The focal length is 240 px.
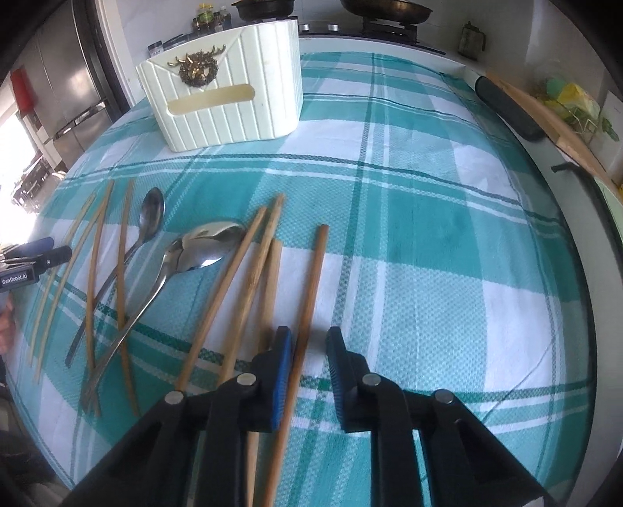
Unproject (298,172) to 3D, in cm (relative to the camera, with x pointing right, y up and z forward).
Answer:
(-0.7, 8.1, 18.7)

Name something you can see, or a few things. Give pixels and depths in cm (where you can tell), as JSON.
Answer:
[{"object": "cream ribbed utensil holder", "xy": [221, 113], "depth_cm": 18.6}, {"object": "dark long case", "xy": [510, 113]}, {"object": "stove", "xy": [389, 32]}, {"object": "teal checked tablecloth", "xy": [428, 242], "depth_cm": 14.9}]

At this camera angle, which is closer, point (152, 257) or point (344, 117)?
point (152, 257)

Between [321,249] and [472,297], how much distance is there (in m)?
0.105

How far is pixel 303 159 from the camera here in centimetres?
19.5

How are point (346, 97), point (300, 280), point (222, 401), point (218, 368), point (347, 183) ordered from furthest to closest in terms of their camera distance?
1. point (346, 97)
2. point (347, 183)
3. point (300, 280)
4. point (218, 368)
5. point (222, 401)

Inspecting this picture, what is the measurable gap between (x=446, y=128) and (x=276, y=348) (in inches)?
12.15

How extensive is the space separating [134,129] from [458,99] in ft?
1.978

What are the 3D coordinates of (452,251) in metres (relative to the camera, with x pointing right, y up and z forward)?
(0.100, 0.013, 0.144)

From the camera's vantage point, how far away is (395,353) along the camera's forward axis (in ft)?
0.383

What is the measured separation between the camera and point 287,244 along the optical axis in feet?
0.503

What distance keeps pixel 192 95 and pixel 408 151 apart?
0.707 ft

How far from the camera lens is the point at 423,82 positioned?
324 millimetres

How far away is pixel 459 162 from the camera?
0.191 metres

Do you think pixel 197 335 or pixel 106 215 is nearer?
pixel 197 335

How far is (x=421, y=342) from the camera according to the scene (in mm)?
118

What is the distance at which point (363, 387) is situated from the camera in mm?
71

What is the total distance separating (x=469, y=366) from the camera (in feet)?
0.353
